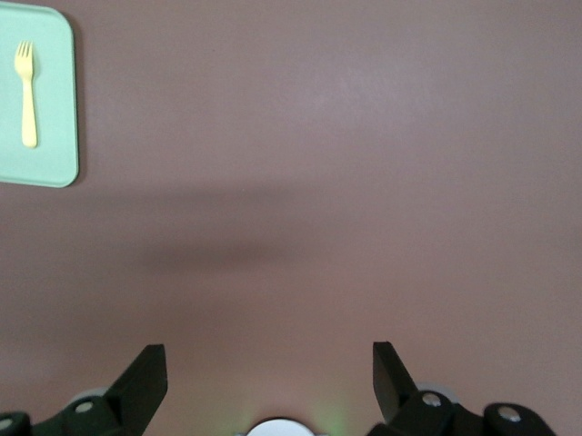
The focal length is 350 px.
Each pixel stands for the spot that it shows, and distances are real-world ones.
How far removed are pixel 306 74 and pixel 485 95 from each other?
268 millimetres

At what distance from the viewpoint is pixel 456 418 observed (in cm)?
9.9

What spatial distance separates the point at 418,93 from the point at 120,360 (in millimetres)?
691

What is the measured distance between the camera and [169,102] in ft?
1.776

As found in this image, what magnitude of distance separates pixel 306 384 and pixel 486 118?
54.2cm

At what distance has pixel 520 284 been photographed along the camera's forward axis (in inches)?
22.97

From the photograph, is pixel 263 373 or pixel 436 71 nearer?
pixel 436 71

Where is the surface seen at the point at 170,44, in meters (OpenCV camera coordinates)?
(-0.184, -0.263, 0.522)

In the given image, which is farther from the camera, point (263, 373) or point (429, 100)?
point (263, 373)

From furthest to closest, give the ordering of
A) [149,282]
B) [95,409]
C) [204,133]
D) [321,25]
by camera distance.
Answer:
[149,282]
[204,133]
[321,25]
[95,409]

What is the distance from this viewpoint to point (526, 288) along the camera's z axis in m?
0.585

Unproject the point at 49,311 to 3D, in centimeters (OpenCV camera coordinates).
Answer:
(-44.2, 16.6, 63.1)

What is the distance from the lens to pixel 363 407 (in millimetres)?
649

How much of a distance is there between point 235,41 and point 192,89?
0.096 meters

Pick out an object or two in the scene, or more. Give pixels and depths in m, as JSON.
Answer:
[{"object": "fork", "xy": [27, 92], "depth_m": 0.545}]

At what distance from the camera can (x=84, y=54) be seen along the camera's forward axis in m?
0.531

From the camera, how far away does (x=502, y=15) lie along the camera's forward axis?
0.495 metres

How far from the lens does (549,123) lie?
0.525 meters
